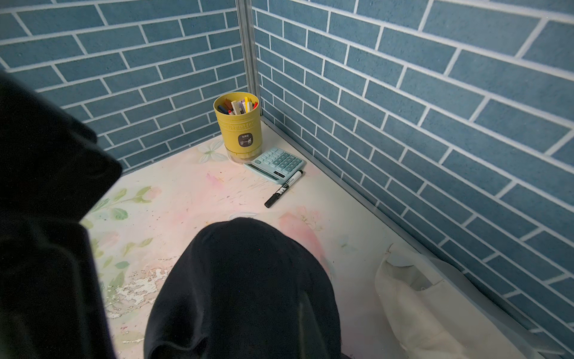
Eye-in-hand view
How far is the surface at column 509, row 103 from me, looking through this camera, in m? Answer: 0.268m
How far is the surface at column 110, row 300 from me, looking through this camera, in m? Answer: 0.380m
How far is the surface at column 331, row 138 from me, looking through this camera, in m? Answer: 0.560m
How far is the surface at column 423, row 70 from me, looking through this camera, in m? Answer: 0.324m
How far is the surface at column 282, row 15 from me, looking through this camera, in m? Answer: 0.501m
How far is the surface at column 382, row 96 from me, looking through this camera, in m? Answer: 0.394m
